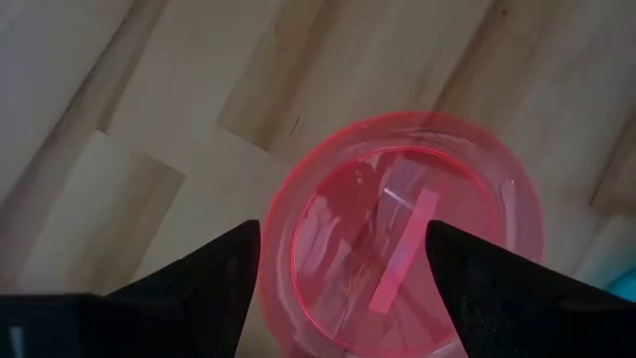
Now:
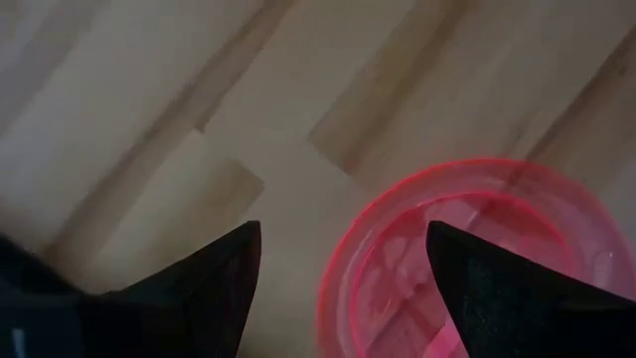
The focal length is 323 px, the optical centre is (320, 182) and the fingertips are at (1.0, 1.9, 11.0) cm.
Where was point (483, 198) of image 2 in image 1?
[399, 151]
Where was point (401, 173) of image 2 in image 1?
[317, 140]
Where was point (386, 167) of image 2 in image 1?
[301, 137]
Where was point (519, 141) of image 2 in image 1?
[423, 94]
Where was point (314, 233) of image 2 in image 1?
[242, 212]
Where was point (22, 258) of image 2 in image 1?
out of view
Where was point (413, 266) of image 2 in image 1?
[344, 223]
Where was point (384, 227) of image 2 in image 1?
[309, 193]
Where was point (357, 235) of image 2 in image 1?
[284, 205]
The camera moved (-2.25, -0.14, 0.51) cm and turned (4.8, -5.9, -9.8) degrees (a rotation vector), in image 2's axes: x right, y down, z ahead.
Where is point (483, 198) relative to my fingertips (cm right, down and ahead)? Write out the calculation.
Same point in image 1: (399, 151)
Lens distortion: small
Without the rotation = (399, 151) rotated by (-4.8, 5.9, 9.8) degrees = (437, 195)
Parallax in x = 437 - 483 = -46 px
Pixels from centre = 437 - 320 = 117 px
Depth = (focal length * move right - pixels from centre * move ahead) / parallax = (323 * (-2.25) - 117 * 0.51) / (-46) = (-726.75 - 59.67) / (-46) = -786.42 / (-46) = 17.1 cm
Right of the camera = (x - centre x) * depth / focal length = (483 - 320) * 17.1 / 323 = 8.6 cm
Down from the camera = (y - centre y) * depth / focal length = (198 - 182) * 17.1 / 323 = 0.8 cm
Offset = (right, down, depth) - fingertips = (8.6, 0.8, 17.1) - (1.0, 1.9, 11.0) = (7.6, -1.1, 6.1) cm
If I closed now, would that point be between the fingertips? no
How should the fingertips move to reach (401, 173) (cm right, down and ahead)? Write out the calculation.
Same point in image 1: (317, 140)
Lens distortion: small
Without the rotation = (317, 140) rotated by (-4.8, 5.9, 9.8) degrees = (355, 170)
Parallax in x = 355 - 401 = -46 px
Pixels from centre = 355 - 320 = 35 px
Depth = (focal length * move right - pixels from centre * move ahead) / parallax = (323 * (-2.25) - 35 * 0.51) / (-46) = (-726.75 - 17.85) / (-46) = -744.6 / (-46) = 16.2 cm
Right of the camera = (x - centre x) * depth / focal length = (401 - 320) * 16.2 / 323 = 4.1 cm
Down from the camera = (y - centre y) * depth / focal length = (173 - 182) * 16.2 / 323 = -0.5 cm
Offset = (right, down, depth) - fingertips = (4.1, -0.5, 16.2) - (1.0, 1.9, 11.0) = (3.1, -2.4, 5.2) cm
If I closed now, would that point be between the fingertips? no
